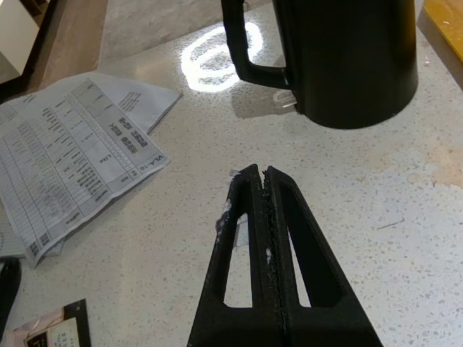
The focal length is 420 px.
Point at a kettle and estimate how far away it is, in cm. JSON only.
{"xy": [342, 4], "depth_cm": 35.4}
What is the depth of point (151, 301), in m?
0.411
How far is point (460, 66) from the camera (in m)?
0.453
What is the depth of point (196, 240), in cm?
43.3
